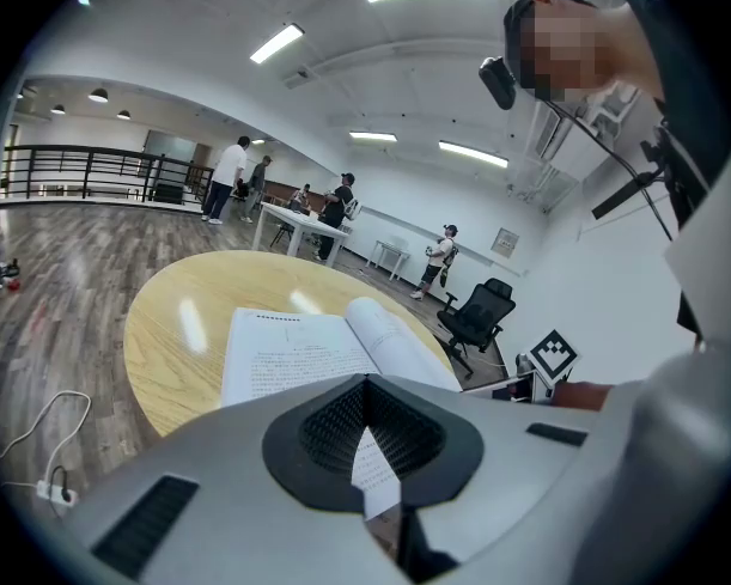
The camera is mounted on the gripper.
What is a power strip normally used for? It is normally used to plug several electrical devices into one outlet.
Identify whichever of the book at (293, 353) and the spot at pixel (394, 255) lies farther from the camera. spot at pixel (394, 255)
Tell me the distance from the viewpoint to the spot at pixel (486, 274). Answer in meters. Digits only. 3.74
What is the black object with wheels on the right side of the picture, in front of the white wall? It is a black office chair.
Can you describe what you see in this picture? Your gripper is in front of an open book on a round wooden table, in a large white room with a wood-look floor where several people are standing around in the background.
